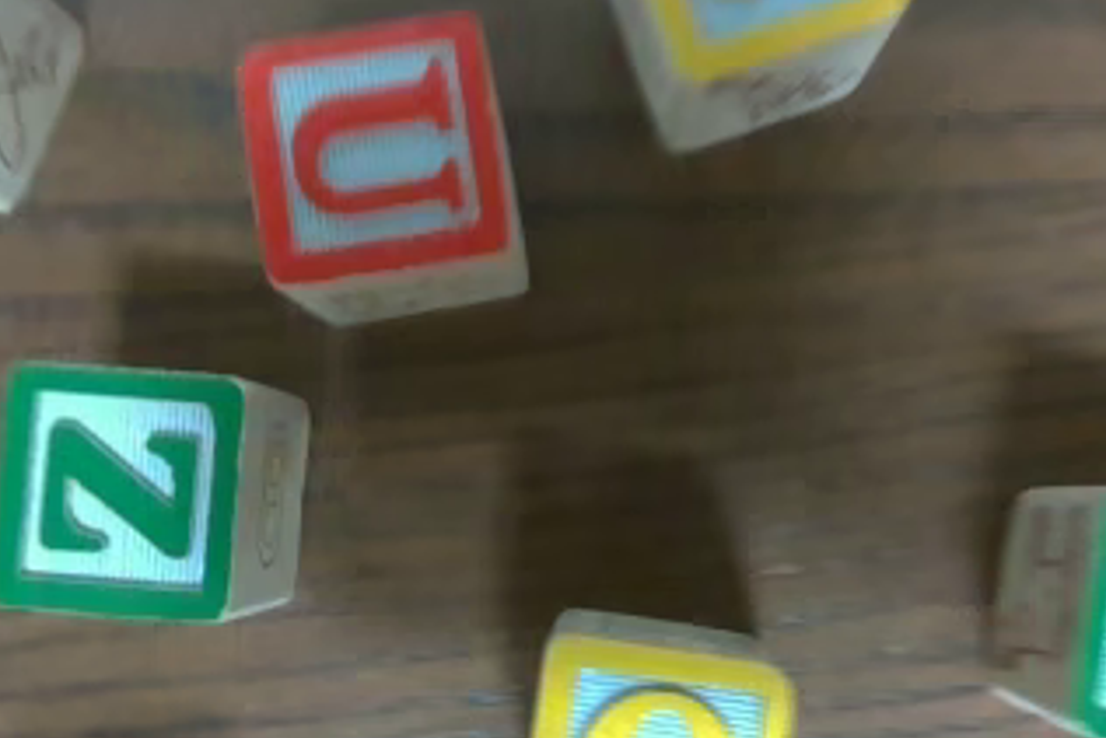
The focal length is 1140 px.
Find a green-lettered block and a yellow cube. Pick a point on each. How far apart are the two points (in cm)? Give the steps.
Green-lettered block: pixel (148, 456), depth ≈ 13.5 cm
Yellow cube: pixel (663, 704), depth ≈ 13.4 cm
Difference across the image ≈ 6.8 cm
Depth difference = 13.5 - 13.4 = 0.1 cm
Distance = √(difference across the image² + depth difference²) = √(6.8² + 0.1²) = 6.8 cm
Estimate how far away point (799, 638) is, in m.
0.164
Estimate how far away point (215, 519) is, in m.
0.135
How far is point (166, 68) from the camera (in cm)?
16.7
